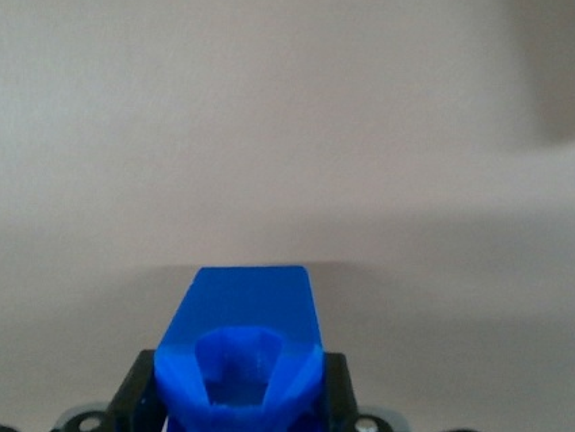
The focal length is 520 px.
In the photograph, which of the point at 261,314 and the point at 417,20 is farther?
the point at 417,20

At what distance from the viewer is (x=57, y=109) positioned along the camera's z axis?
0.848 feet

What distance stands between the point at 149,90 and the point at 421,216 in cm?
15.2

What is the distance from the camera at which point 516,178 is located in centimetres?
26.5

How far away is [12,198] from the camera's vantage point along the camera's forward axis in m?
0.263

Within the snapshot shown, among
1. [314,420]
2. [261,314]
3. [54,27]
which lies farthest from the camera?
[54,27]

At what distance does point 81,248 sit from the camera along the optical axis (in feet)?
0.873

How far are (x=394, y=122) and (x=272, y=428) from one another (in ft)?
0.567

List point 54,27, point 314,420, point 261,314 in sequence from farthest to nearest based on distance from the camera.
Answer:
1. point 54,27
2. point 261,314
3. point 314,420

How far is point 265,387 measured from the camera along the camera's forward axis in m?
0.147

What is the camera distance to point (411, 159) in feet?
0.865

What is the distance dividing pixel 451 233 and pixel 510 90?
0.078 m

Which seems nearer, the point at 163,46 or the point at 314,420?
the point at 314,420

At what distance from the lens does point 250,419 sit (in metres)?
0.133

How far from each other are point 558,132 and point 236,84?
165mm

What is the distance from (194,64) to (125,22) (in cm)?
4.0

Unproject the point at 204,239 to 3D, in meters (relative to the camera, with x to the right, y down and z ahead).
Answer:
(-0.042, 0.011, 0.267)

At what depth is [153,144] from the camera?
261mm

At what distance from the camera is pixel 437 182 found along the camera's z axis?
265 mm

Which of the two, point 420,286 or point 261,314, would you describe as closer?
point 261,314

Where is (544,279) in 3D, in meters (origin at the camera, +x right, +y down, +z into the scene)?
(0.132, 0.033, 0.270)

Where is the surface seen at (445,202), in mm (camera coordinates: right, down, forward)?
(80, -7, 266)

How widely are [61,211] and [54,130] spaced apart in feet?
0.136
